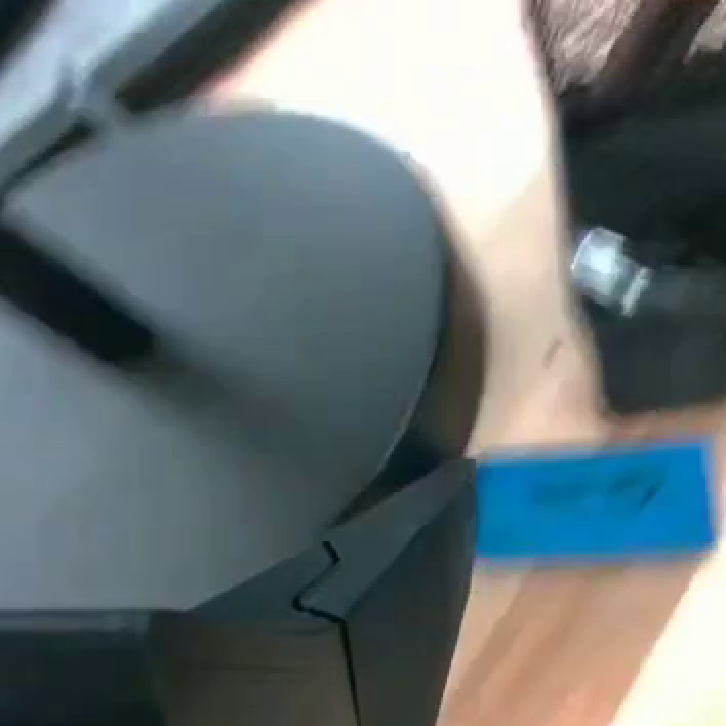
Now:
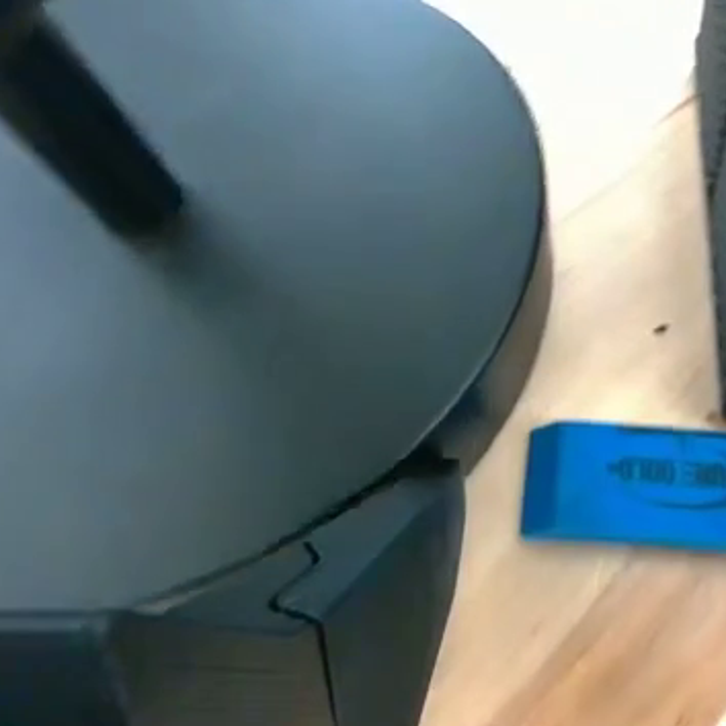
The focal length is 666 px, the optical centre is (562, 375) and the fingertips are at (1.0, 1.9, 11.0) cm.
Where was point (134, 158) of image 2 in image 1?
[103, 309]
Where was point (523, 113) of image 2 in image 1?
[422, 193]
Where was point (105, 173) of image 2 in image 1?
[81, 326]
